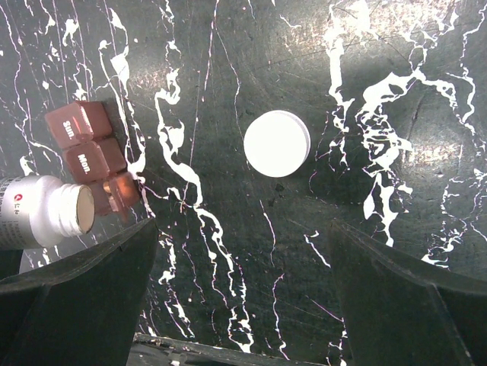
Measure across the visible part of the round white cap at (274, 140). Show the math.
Physical size ≈ 3.9 cm
Endpoints: (254, 121), (300, 166)
Size in the image = sqrt((300 - 254)^2 + (166 - 121)^2) = 64 px
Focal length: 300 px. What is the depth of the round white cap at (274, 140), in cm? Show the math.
Depth = focal length * physical size / size in the image = 300 * 3.9 / 64 = 18.3 cm
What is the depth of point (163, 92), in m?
0.205
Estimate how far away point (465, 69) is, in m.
0.144
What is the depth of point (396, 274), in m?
0.081
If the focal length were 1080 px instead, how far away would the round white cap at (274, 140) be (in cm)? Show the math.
Depth = focal length * physical size / size in the image = 1080 * 3.9 / 64 = 65.8 cm
